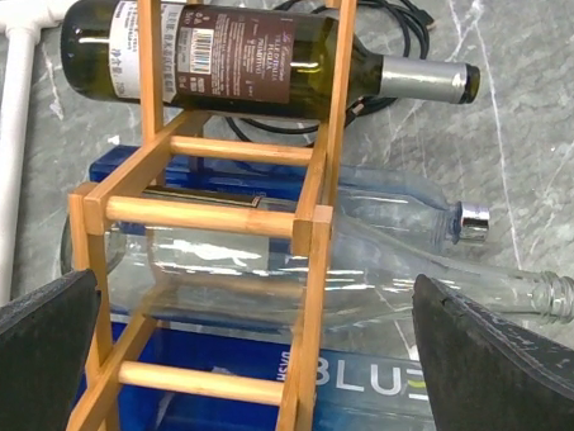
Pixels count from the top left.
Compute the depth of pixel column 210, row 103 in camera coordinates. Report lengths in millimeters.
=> 390mm
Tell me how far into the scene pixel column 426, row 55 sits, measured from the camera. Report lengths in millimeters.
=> 566mm
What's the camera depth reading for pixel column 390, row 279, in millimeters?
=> 330mm
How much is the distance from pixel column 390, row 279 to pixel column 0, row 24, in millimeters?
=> 513mm
